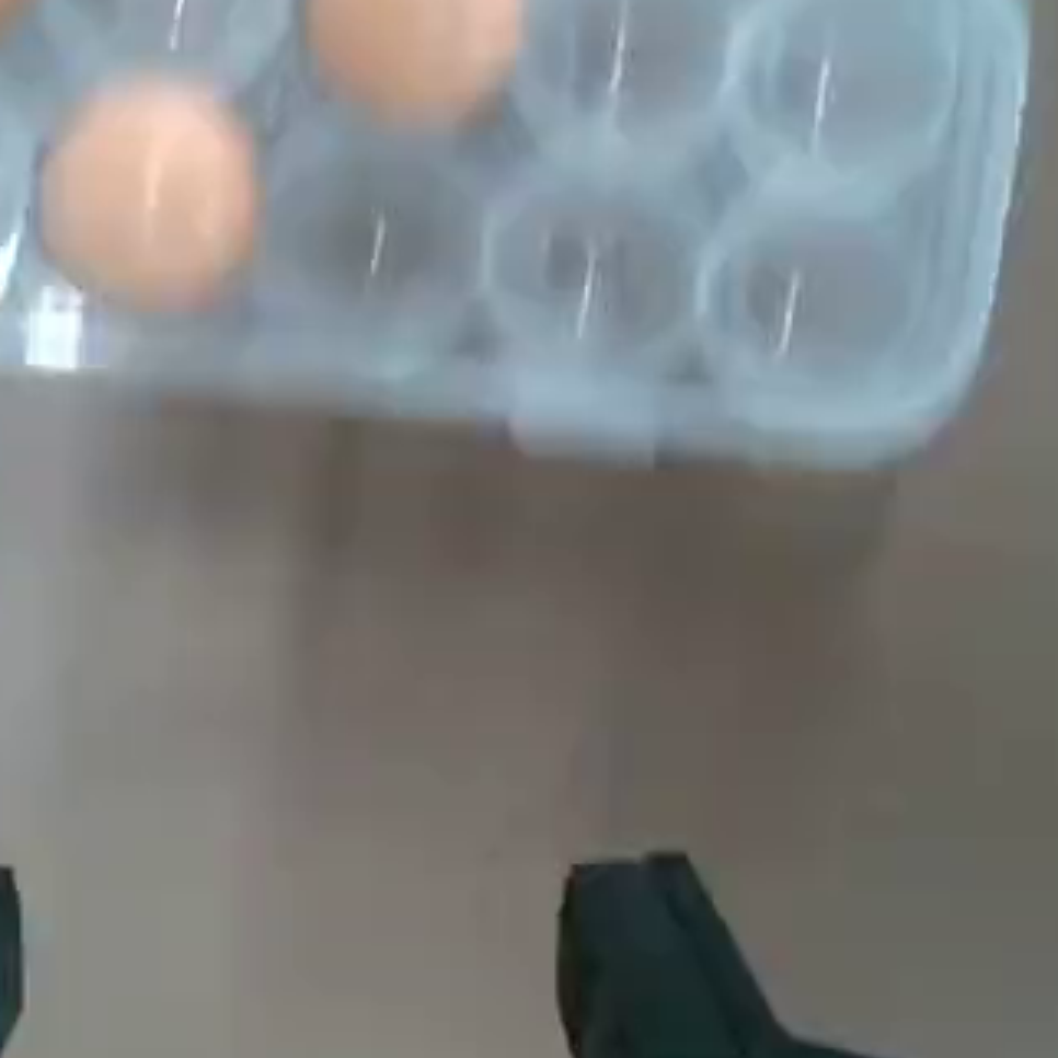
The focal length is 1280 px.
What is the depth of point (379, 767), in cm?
30.1
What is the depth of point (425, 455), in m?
0.292
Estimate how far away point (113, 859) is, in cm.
29.7
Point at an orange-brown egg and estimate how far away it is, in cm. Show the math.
Location: (149, 175)
Edges: (149, 77), (149, 310)
Apparent size = 310 - 77 = 233 px
Real size ~ 4.6 cm
Depth = focal length * real size / apparent size = 1280 * 4.6 / 233 = 25.3 cm
